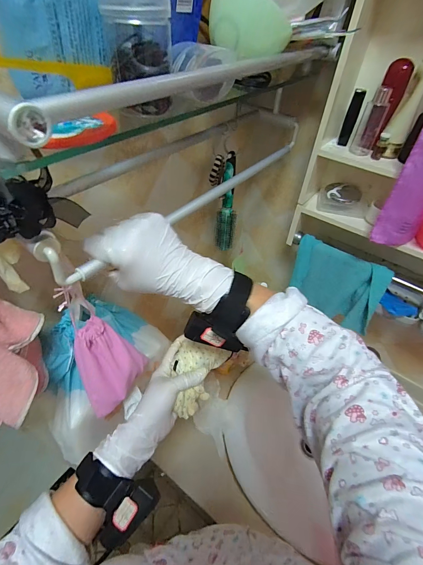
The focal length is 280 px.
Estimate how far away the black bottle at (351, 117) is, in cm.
47.1
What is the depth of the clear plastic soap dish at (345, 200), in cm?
55.8
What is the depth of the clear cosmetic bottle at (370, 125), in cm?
45.7
